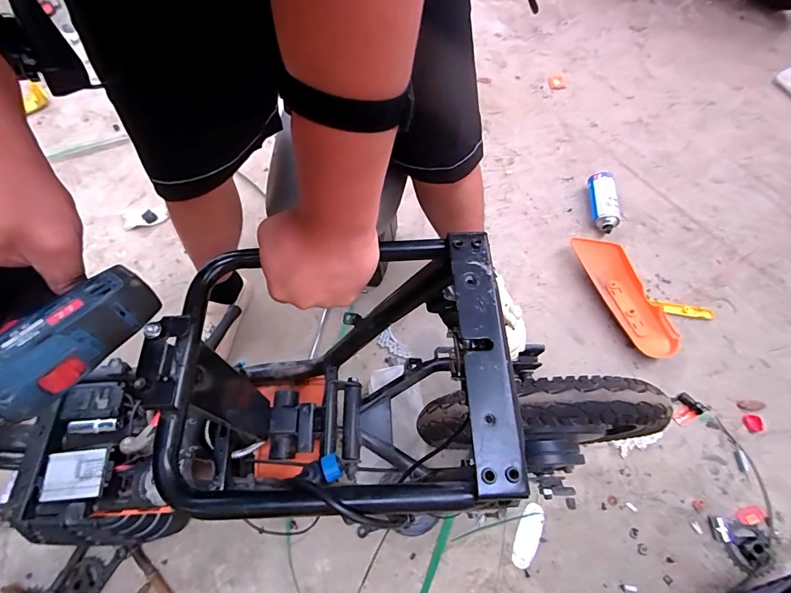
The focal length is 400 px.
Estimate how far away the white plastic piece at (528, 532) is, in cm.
78.7
